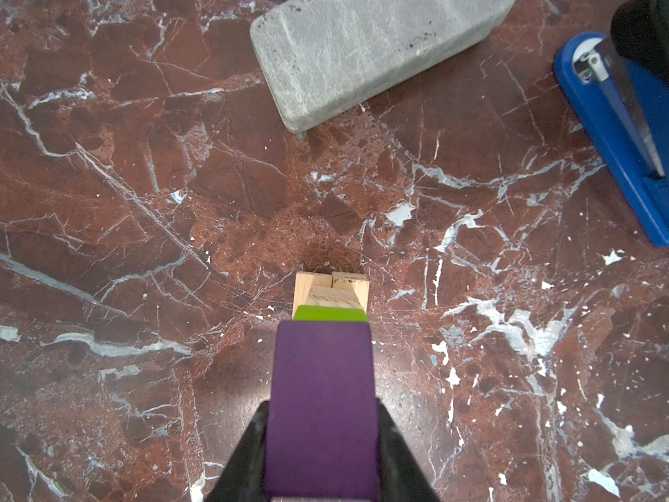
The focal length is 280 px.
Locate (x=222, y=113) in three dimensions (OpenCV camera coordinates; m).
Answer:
(-0.087, -0.100, 0.215)

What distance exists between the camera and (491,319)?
0.22 metres

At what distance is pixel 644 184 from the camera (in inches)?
8.31

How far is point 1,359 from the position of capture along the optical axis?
218mm

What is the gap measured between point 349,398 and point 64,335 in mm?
266

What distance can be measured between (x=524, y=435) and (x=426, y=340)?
0.329 feet

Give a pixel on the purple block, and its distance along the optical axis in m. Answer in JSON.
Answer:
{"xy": [323, 381], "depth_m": 0.080}

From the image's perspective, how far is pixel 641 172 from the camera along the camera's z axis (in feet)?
0.69

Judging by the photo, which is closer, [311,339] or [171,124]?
[311,339]

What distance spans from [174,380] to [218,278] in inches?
3.37

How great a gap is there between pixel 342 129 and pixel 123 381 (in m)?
0.26

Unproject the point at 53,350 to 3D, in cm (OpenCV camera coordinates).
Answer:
(-23.2, 7.7, 21.8)

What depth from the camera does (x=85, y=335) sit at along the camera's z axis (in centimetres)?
21.8

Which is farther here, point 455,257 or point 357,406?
point 455,257

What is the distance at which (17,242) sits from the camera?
0.22 metres

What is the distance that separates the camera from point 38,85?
21.3cm

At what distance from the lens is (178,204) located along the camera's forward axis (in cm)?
21.7
